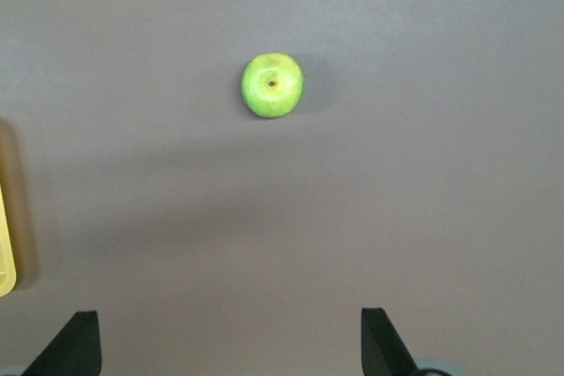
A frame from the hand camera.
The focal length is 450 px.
**Question:** How much lateral travel brings the tool tip in line with the apple @ (270,85)? A rough figure will do.
**Answer:** Right by 3 centimeters.

**Question:** How much do I need to move up or down, in my own frame, to center the gripper on the apple @ (270,85)? A rough figure will do.
**Answer:** Up by 10 centimeters.

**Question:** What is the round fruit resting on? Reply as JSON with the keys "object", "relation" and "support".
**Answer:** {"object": "green apple", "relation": "on", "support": "grey surface"}

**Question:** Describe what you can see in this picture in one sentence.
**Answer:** A green apple rests on a plain grey surface, with part of a yellow object at the left edge and two dark gripper fingers at the bottom.

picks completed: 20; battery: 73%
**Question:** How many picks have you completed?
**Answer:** I have completed 20 picks.

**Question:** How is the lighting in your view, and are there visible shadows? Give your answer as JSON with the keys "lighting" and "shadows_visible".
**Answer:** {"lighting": "soft and fairly even", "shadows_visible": true}

**Question:** How far in front of the tool tip does the apple @ (270,85) sit along the gripper's axis, ignoring sideways offset? A rough figure will do.
**Answer:** 38 centimeters.

